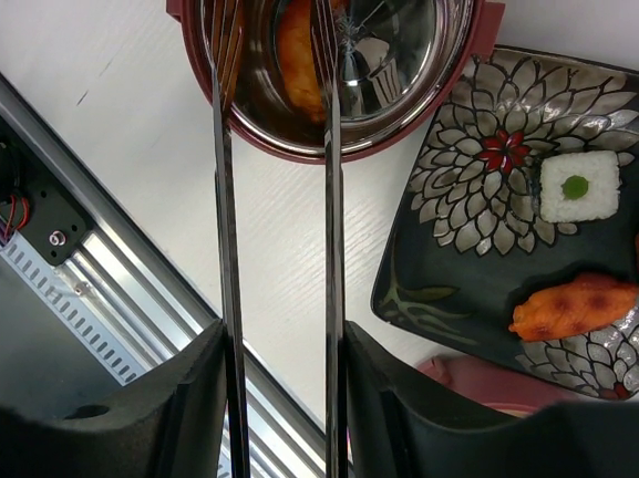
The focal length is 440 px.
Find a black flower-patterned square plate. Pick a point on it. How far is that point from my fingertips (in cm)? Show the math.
Where the fingertips would meet: pixel (283, 326), depth ≈ 14.9 cm
Black flower-patterned square plate: pixel (470, 249), depth ≈ 30.1 cm
Ahead = object depth − fingertip depth = 30.1 − 14.9 = 15.2 cm
Right of the fingertips ≈ 12.8 cm
Down from the fingertips ≈ -3.4 cm
Straight-line distance = √(ahead² + right² + down²) = √(15.2² + 12.8² + (-3.4)²) = 20.2 cm
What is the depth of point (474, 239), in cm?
29.9
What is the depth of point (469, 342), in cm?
31.2
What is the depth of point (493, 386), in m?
0.295
